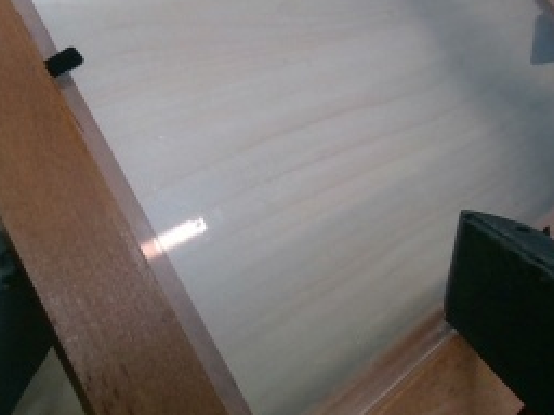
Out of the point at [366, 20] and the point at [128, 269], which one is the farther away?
The point at [366, 20] is further away.

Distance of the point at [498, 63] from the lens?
Depth: 278 mm.

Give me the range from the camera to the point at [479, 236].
Estimated at 94 mm.

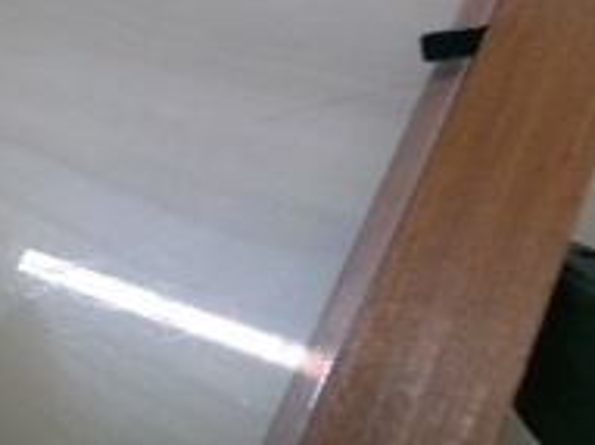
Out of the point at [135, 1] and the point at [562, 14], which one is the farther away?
The point at [135, 1] is further away.

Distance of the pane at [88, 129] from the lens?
Depth: 165 mm.

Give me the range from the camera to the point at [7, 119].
Estimated at 170 mm.

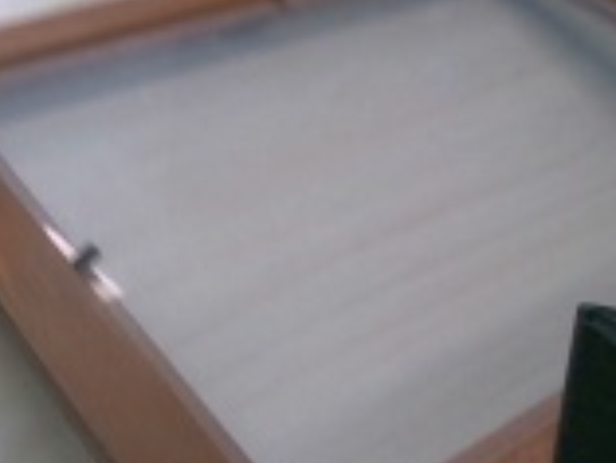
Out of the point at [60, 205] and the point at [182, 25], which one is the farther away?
The point at [182, 25] is further away.

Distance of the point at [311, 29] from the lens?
Depth: 306 mm.

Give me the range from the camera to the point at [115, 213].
Estimated at 227 mm.

